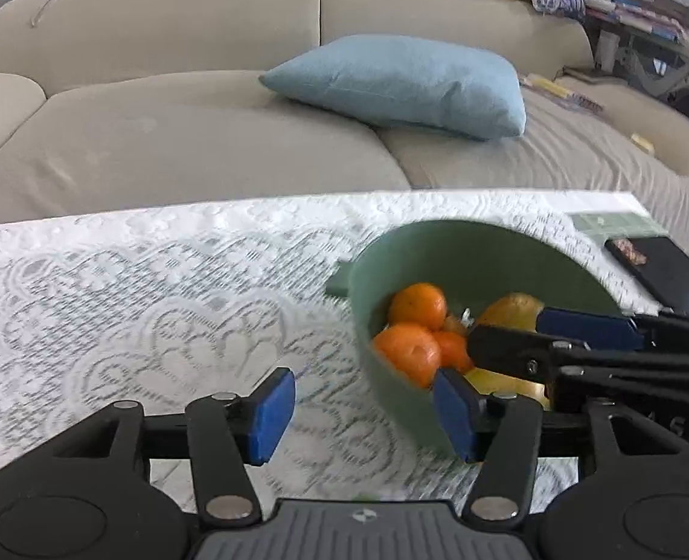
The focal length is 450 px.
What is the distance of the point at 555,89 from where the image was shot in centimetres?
104.0

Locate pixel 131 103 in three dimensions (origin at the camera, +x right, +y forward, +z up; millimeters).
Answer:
(-403, 735, 328)

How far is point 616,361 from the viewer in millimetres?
126

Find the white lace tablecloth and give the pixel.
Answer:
(90, 301)

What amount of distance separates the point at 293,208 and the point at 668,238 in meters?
0.520

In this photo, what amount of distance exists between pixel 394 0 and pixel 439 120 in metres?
0.649

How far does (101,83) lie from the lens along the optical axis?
966 millimetres

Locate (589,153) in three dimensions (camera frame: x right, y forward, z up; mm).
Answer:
(481, 773, 249)

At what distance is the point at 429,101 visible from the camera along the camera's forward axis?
2.227 feet

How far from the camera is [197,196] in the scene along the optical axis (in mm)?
522

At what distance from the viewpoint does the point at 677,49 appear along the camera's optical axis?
970 millimetres

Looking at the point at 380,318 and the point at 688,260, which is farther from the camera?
the point at 688,260

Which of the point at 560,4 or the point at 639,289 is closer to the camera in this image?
the point at 639,289

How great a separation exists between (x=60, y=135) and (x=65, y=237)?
33.2cm

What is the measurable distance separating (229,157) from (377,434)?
17.58 inches

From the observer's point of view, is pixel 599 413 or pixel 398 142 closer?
pixel 599 413

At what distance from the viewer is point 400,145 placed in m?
0.725

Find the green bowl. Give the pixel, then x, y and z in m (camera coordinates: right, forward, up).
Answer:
[482, 253], at (0.114, 0.359, 0.022)

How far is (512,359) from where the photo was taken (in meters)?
0.165
